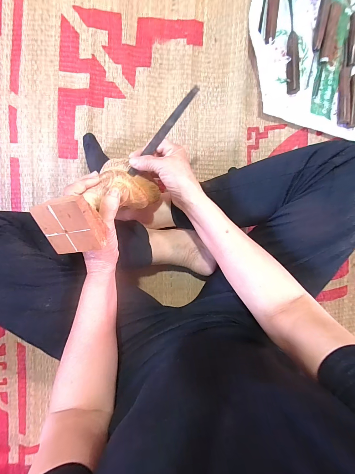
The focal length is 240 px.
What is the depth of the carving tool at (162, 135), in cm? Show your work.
Opposite edges: (198, 86), (130, 175)
Actual size parallel to the image plane ≈ 17.1 cm
Size in pixels = √((198 - 130)² + (175 - 86)²) = 112 px
Distance from the camera = focal length · actual size / size in pixels = 240 · 17.1 / 112 = 36.6 cm
